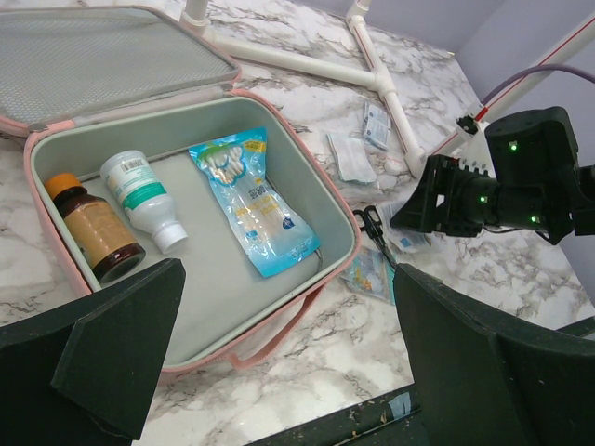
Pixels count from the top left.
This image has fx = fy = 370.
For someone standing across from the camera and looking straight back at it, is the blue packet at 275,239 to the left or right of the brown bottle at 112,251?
left
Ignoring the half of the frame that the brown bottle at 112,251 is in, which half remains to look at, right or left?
right
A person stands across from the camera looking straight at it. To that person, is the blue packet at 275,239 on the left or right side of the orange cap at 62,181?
left
